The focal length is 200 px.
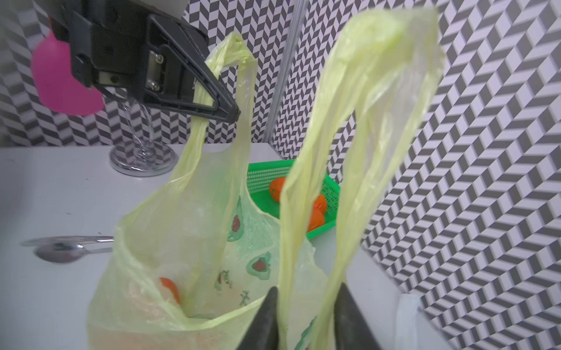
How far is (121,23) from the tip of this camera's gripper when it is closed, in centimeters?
21.1

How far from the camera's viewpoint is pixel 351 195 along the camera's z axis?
8.3 centimetres

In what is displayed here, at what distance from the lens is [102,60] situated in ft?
0.49

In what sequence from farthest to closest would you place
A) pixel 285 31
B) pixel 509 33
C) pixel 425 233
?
pixel 285 31 → pixel 425 233 → pixel 509 33

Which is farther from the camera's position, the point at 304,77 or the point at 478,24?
the point at 304,77

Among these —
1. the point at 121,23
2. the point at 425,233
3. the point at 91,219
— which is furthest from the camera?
the point at 425,233

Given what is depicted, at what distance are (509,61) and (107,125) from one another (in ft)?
3.09

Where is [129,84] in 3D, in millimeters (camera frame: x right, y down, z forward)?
(-146, -81, 173)

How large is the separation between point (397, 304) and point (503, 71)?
1.717 ft

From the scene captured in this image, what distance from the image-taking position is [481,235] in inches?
15.93

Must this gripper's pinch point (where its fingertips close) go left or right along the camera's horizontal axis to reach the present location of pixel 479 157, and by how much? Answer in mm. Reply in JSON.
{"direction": "right", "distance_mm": 370}

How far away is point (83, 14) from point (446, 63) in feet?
1.85

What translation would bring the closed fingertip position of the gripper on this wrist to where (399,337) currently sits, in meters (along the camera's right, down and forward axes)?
(0.232, 0.272, 0.341)

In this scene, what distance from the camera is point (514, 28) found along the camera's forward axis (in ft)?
1.12

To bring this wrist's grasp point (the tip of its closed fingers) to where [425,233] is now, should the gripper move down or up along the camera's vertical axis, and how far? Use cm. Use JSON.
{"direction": "down", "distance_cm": 6.6}

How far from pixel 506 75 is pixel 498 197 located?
21.0 cm

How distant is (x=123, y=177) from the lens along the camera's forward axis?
0.50 metres

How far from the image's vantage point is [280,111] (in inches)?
34.00

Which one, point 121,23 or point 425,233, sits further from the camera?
point 425,233

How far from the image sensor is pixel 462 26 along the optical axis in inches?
15.42

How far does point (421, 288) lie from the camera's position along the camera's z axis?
50.7 cm

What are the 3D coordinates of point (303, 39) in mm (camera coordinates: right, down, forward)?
(33, -488, 709)

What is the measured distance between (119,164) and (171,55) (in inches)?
19.94

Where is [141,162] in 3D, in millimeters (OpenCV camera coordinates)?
(-422, -52, 539)

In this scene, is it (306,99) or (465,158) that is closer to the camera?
(465,158)

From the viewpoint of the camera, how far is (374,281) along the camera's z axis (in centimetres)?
53.7

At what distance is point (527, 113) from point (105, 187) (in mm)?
871
